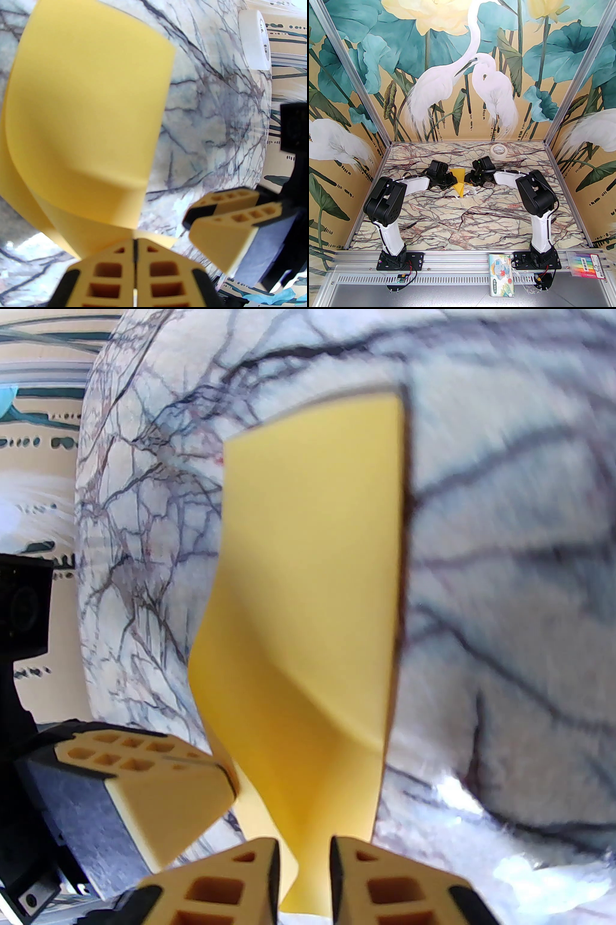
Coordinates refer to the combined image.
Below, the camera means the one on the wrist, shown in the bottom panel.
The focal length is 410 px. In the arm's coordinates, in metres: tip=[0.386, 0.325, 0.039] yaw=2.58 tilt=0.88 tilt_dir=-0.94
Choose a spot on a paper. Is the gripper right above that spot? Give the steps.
Paper: at (315, 609)
Spot straight below the gripper: (404, 770)
Error right in the image ≈ -0.038 m
Error up in the image ≈ 0.043 m
Image right, in the arm's axes = (cos(yaw), sin(yaw)) = (cos(2.58), sin(2.58)) = (-0.846, 0.533)
Image up, in the arm's axes = (-sin(yaw), cos(yaw)) = (-0.533, -0.846)
Move = error right × image right + error up × image up = -0.038 × (-0.846, 0.533) + 0.043 × (-0.533, -0.846) = (0.009, -0.057) m
New position = tip + move = (0.386, 0.325) + (0.009, -0.057) = (0.395, 0.268) m
Distance to move = √(0.009² + (-0.057)²) = 0.058 m
Lined up (within 0.02 m)? 0.058 ≥ 0.02, so no
